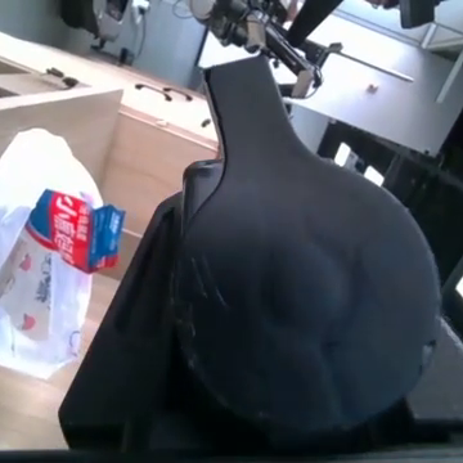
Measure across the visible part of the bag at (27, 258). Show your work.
Physical size: about 34.3 cm
Edges: (13, 368), (44, 131)
Apparent size = sqrt((44 - 13)^2 + (368 - 131)^2) = 239 px
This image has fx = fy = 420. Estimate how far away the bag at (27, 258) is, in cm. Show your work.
Distance = focal length * physical size / apparent size = 420 * 34.3 / 239 = 60.3 cm
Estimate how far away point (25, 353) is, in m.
0.63
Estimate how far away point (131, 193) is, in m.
1.04
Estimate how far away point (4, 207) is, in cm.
50.4
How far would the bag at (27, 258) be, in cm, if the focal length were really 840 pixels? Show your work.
Distance = focal length * physical size / apparent size = 840 * 34.3 / 239 = 120.6 cm
